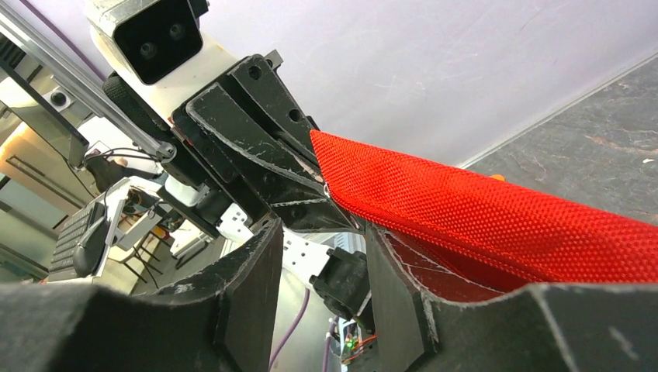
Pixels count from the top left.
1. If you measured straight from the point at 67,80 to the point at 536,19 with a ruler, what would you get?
826 millimetres
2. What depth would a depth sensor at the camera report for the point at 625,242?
82 millimetres
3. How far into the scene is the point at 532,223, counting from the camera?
94 millimetres
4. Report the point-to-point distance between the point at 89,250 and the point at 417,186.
624 millimetres
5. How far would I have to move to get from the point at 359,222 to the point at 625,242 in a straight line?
103 millimetres
